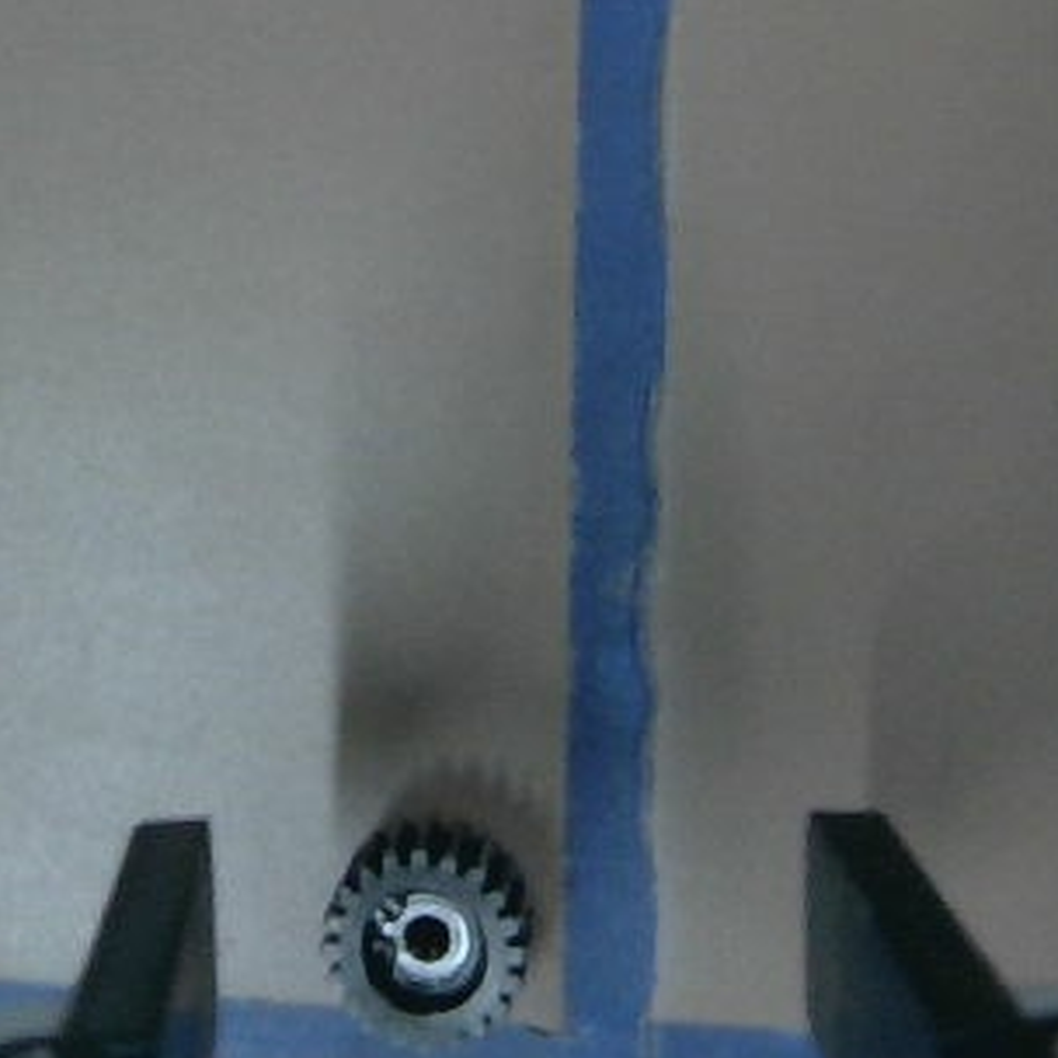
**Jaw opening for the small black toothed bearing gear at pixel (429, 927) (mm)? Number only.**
22

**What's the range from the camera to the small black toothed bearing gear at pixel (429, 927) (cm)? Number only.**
17.4

